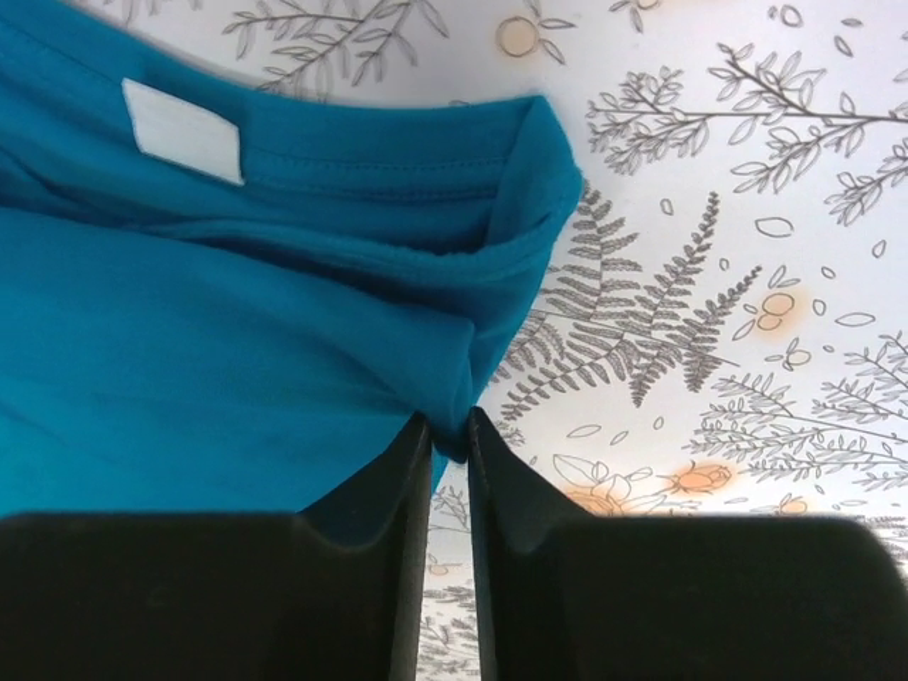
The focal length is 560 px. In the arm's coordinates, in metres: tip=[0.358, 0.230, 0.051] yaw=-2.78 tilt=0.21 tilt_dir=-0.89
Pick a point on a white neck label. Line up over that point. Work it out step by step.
White neck label: at (175, 131)
Spot straight below the gripper: (449, 415)
Gap right in the picture ≈ -0.068 m
Gap up in the picture ≈ 0.066 m
Picture right, in the arm's axes = (cos(yaw), sin(yaw)) = (cos(-2.78), sin(-2.78)) = (-0.935, -0.354)
Picture up, in the arm's axes = (-sin(yaw), cos(yaw)) = (0.354, -0.935)
Move = gap right · picture right + gap up · picture up = -0.068 · (-0.935, -0.354) + 0.066 · (0.354, -0.935) = (0.087, -0.038) m
Goal = tip + move = (0.358, 0.230) + (0.087, -0.038) = (0.445, 0.192) m
Length of the move = √(0.087² + (-0.038)²) = 0.095 m
Already lined up (within 0.02 m)? 0.095 ≥ 0.02, so no
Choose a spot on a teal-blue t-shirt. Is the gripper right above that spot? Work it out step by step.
Teal-blue t-shirt: at (219, 346)
Spot straight below the gripper: (449, 415)
Gap right in the picture ≈ -0.065 m
Gap up in the picture ≈ 0.013 m
Picture right, in the arm's axes = (cos(yaw), sin(yaw)) = (cos(-2.78), sin(-2.78)) = (-0.935, -0.354)
Picture up, in the arm's axes = (-sin(yaw), cos(yaw)) = (0.354, -0.935)
Move = gap right · picture right + gap up · picture up = -0.065 · (-0.935, -0.354) + 0.013 · (0.354, -0.935) = (0.065, 0.011) m
Goal = tip + move = (0.358, 0.230) + (0.065, 0.011) = (0.423, 0.241) m
Length of the move = √(0.065² + 0.011²) = 0.066 m
Lined up (within 0.02 m)? 0.066 ≥ 0.02, so no
